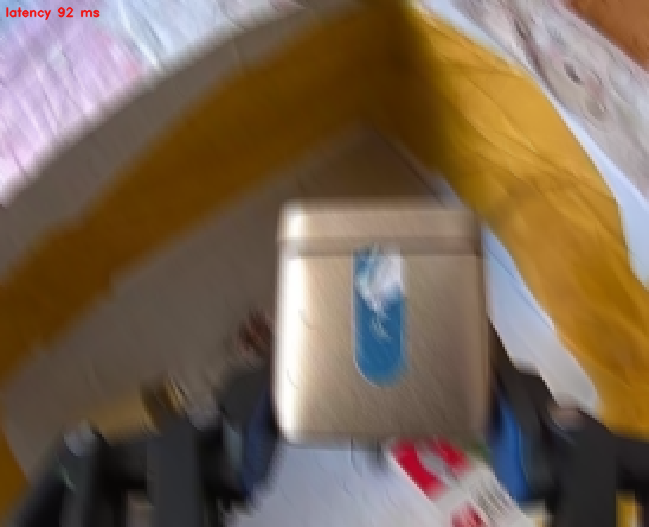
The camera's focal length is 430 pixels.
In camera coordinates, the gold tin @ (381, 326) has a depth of 0.085 m.
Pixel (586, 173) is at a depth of 0.127 m.
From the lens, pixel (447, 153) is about 0.198 m away.
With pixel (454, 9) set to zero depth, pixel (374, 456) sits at 0.074 m.
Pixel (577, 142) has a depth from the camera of 0.122 m.
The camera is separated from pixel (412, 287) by 0.085 m.
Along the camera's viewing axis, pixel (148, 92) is 0.127 m out.
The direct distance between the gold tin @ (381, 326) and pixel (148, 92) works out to 0.107 m.
